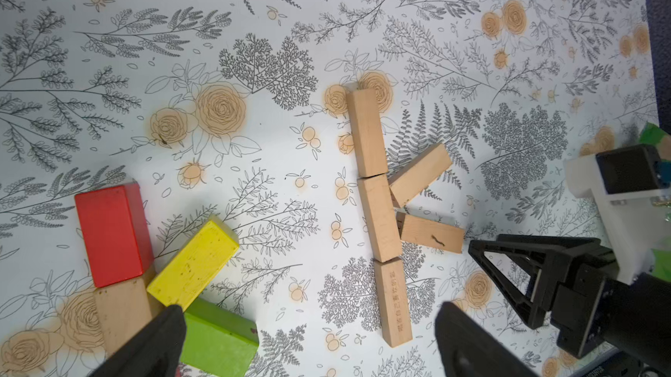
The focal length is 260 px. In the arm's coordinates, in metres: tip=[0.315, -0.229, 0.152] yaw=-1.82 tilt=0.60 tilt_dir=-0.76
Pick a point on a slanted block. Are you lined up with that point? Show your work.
Slanted block: at (109, 208)
Going straight down, the gripper lands at: (256, 239)
Error right in the image ≈ -0.098 m
Error up in the image ≈ 0.031 m
Image right, in the arm's axes = (cos(yaw), sin(yaw)) = (cos(-1.82), sin(-1.82)) = (-0.247, -0.969)
Image up, in the arm's axes = (-sin(yaw), cos(yaw)) = (0.969, -0.247)
Move = error right * image right + error up * image up = -0.098 * (-0.247, -0.969) + 0.031 * (0.969, -0.247) = (0.054, 0.087) m
Goal = tip + move = (0.315, -0.229) + (0.054, 0.087) = (0.369, -0.142) m
Length of the move = sqrt(0.054^2 + 0.087^2) = 0.102 m
Lined up (within 0.02 m)? 0.102 >= 0.02, so no
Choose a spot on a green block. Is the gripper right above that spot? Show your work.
Green block: at (222, 340)
Going straight down, the gripper lands at: (256, 239)
Error right in the image ≈ -0.028 m
Error up in the image ≈ -0.060 m
Image right, in the arm's axes = (cos(yaw), sin(yaw)) = (cos(-1.82), sin(-1.82)) = (-0.247, -0.969)
Image up, in the arm's axes = (-sin(yaw), cos(yaw)) = (0.969, -0.247)
Move = error right * image right + error up * image up = -0.028 * (-0.247, -0.969) + (-0.060) * (0.969, -0.247) = (-0.051, 0.042) m
Goal = tip + move = (0.315, -0.229) + (-0.051, 0.042) = (0.264, -0.187) m
Length of the move = sqrt((-0.051)^2 + 0.042^2) = 0.066 m
Lined up (within 0.02 m)? 0.066 >= 0.02, so no
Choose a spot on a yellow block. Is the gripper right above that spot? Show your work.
Yellow block: at (178, 284)
Going straight down, the gripper lands at: (256, 239)
Error right in the image ≈ -0.057 m
Error up in the image ≈ -0.020 m
Image right, in the arm's axes = (cos(yaw), sin(yaw)) = (cos(-1.82), sin(-1.82)) = (-0.247, -0.969)
Image up, in the arm's axes = (-sin(yaw), cos(yaw)) = (0.969, -0.247)
Move = error right * image right + error up * image up = -0.057 * (-0.247, -0.969) + (-0.020) * (0.969, -0.247) = (-0.005, 0.060) m
Goal = tip + move = (0.315, -0.229) + (-0.005, 0.060) = (0.310, -0.169) m
Length of the move = sqrt((-0.005)^2 + 0.060^2) = 0.060 m
Lined up (within 0.02 m)? 0.060 >= 0.02, so no
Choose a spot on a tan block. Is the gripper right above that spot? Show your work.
Tan block: at (416, 176)
Going straight down, the gripper lands at: (256, 239)
Error right in the image ≈ 0.152 m
Error up in the image ≈ 0.050 m
Image right, in the arm's axes = (cos(yaw), sin(yaw)) = (cos(-1.82), sin(-1.82)) = (-0.247, -0.969)
Image up, in the arm's axes = (-sin(yaw), cos(yaw)) = (0.969, -0.247)
Move = error right * image right + error up * image up = 0.152 * (-0.247, -0.969) + 0.050 * (0.969, -0.247) = (0.011, -0.160) m
Goal = tip + move = (0.315, -0.229) + (0.011, -0.160) = (0.326, -0.389) m
Length of the move = sqrt(0.011^2 + (-0.160)^2) = 0.160 m
Lined up (within 0.02 m)? 0.160 >= 0.02, so no
